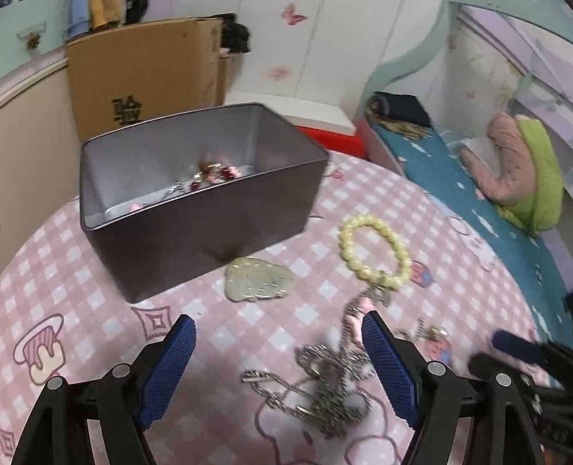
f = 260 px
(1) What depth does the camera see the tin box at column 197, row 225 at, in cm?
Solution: That's 12.4 cm.
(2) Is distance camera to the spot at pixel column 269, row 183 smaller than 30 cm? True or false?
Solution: True.
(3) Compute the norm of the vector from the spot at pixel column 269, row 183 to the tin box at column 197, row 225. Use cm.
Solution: Just about 4.4 cm.
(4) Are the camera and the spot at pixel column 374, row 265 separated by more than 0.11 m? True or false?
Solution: True.
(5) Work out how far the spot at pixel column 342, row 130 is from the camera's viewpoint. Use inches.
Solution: Roughly 46.0 in.
